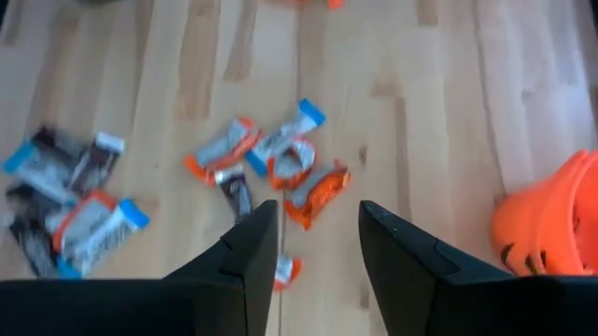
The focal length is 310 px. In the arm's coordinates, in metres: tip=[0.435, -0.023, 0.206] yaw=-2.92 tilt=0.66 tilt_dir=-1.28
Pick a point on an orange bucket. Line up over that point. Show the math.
Orange bucket: pixel (551, 219)
Spot straight below the gripper: (319, 244)
Offset right in the image: about 0.163 m
Offset up in the image: about 0.012 m
Image right, in the arm's axes = (cos(yaw), sin(yaw)) = (cos(-2.92), sin(-2.92)) = (-0.976, -0.220)
Image up, in the arm's axes = (-sin(yaw), cos(yaw)) = (0.220, -0.976)
Move = offset right * image right + offset up * image up = 0.163 * (-0.976, -0.220) + 0.012 * (0.220, -0.976) = (-0.156, -0.048) m
Target = tip + move = (0.435, -0.023) + (-0.156, -0.048) = (0.279, -0.071) m
Distance to move = sqrt((-0.156)^2 + (-0.048)^2) = 0.163 m
Already lined up (within 0.02 m)? 0.163 >= 0.02, so no
